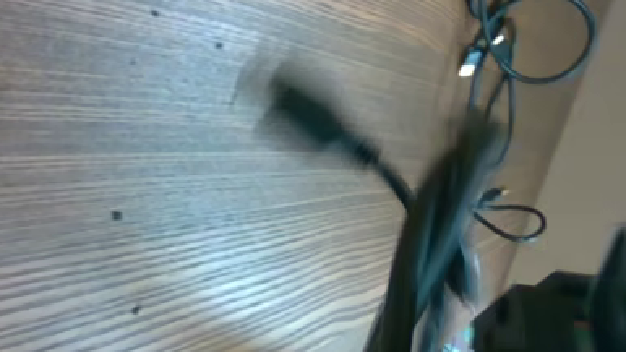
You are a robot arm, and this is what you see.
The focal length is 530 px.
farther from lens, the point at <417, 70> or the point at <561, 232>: The point at <561, 232>.
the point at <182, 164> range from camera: 10.8 inches.
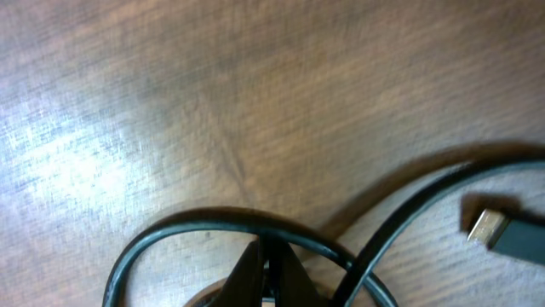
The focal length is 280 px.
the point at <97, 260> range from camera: 3.8 inches.
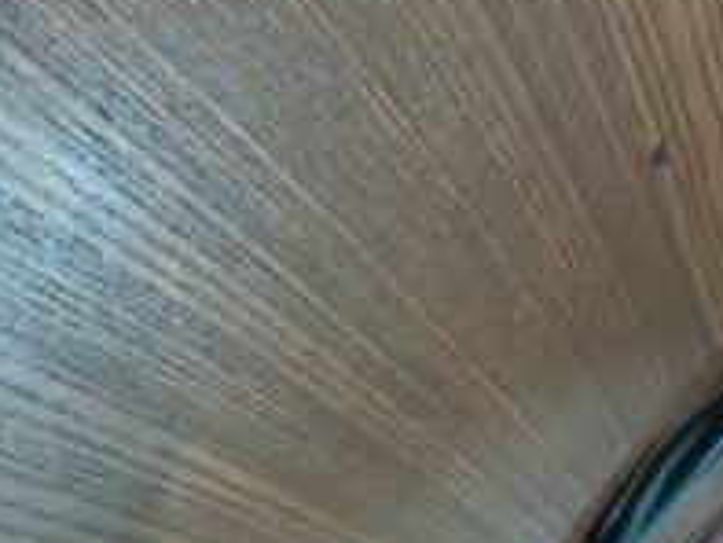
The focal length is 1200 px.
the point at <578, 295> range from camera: 8.6 inches.
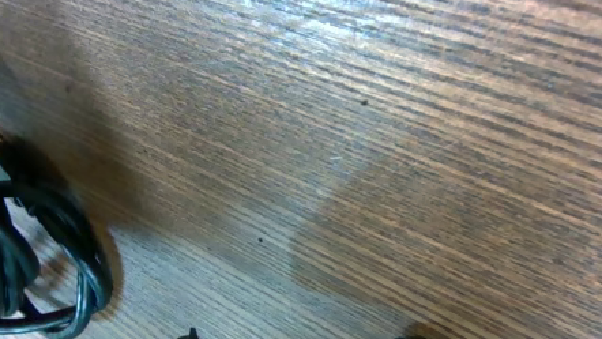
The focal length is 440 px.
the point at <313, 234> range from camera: 3.8 inches.
